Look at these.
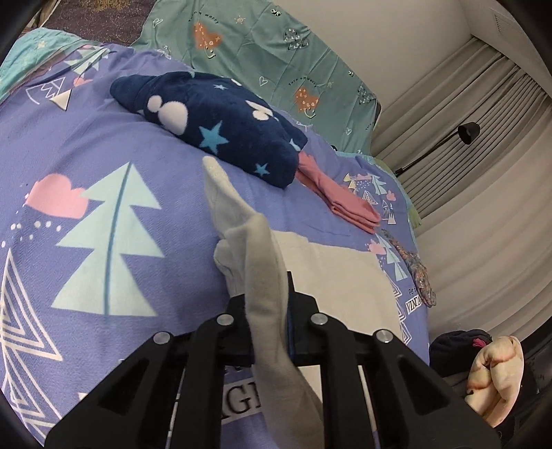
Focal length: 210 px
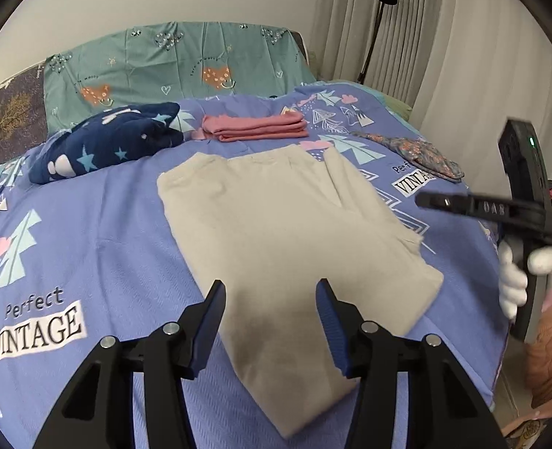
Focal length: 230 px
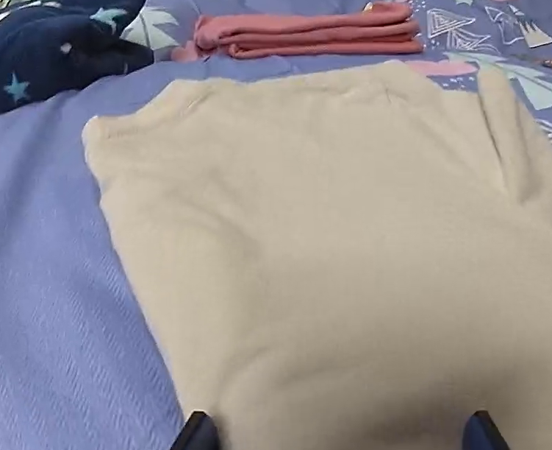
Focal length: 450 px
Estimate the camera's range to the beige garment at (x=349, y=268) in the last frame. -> About 16.0 centimeters.
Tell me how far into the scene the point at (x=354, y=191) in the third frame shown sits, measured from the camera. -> Looks like 19.7 centimeters.
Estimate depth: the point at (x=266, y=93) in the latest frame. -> Close to 27.0 centimeters.
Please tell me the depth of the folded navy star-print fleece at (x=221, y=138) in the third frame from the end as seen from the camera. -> Looks like 30.6 centimeters.
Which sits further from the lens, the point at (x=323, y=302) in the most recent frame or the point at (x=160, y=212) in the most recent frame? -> The point at (x=160, y=212) in the most recent frame is farther.
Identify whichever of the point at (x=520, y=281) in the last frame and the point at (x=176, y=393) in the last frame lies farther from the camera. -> The point at (x=520, y=281) in the last frame, it's more distant.
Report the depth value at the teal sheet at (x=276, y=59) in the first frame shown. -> Maybe 74.6 centimeters.
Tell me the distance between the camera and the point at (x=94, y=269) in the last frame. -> 17.5 centimeters from the camera.
